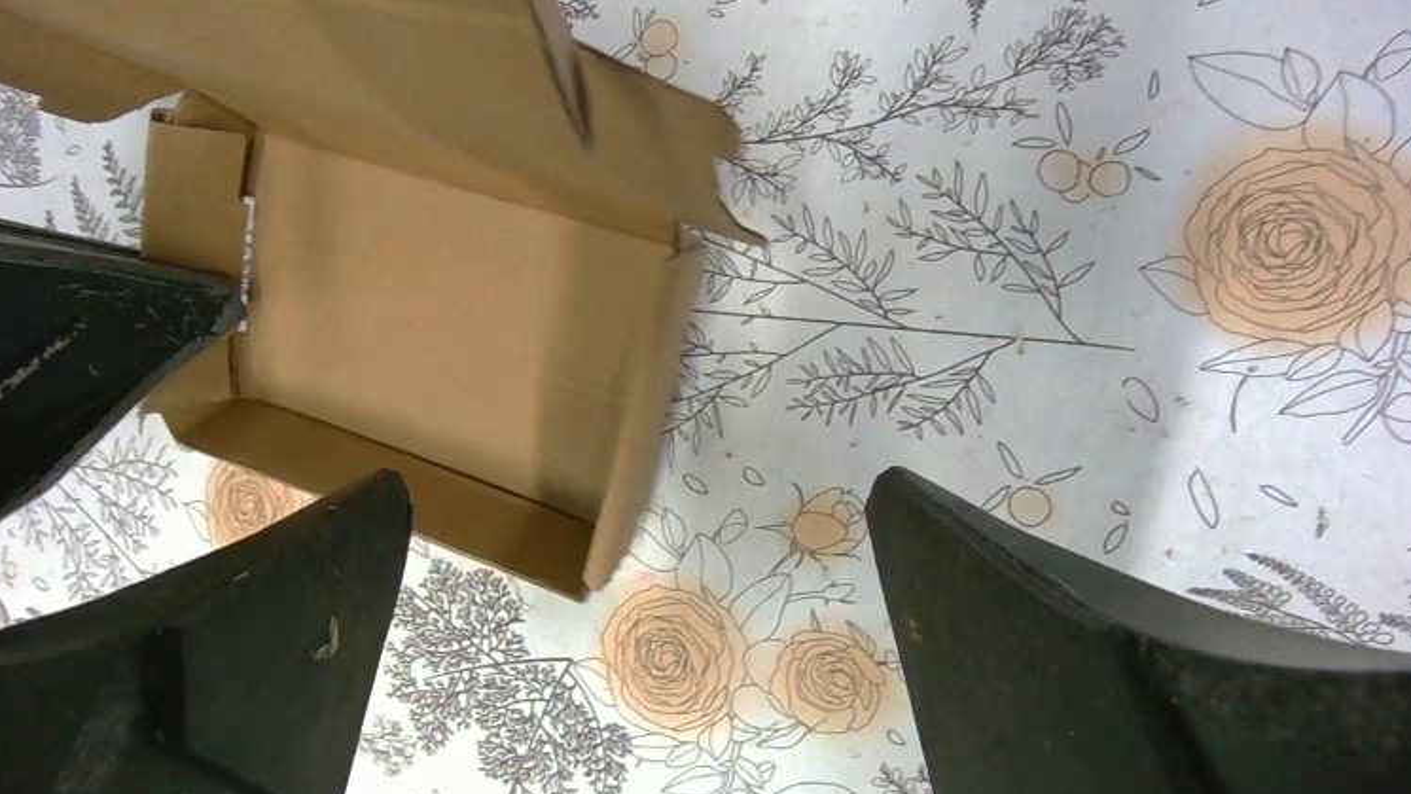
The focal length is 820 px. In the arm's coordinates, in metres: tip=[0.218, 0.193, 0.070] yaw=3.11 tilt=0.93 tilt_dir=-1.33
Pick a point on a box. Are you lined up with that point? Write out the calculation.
Box: pixel (124, 18)
Where the gripper would land if lowered straight down: (730, 458)
Error right in the picture ~ -0.071 m
Error up in the picture ~ 0.079 m
Picture right, in the arm's axes = (cos(yaw), sin(yaw)) = (cos(3.11), sin(3.11)) = (-1.000, 0.032)
Picture up, in the arm's axes = (-sin(yaw), cos(yaw)) = (-0.032, -1.000)
Move = error right * picture right + error up * picture up = -0.071 * (-1.000, 0.032) + 0.079 * (-0.032, -1.000) = (0.068, -0.081) m
Target = tip + move = (0.218, 0.193) + (0.068, -0.081) = (0.286, 0.112) m
Distance to move = sqrt(0.068**2 + (-0.081)**2) = 0.106 m
Lined up (within 0.02 m)? 0.106 >= 0.02, so no
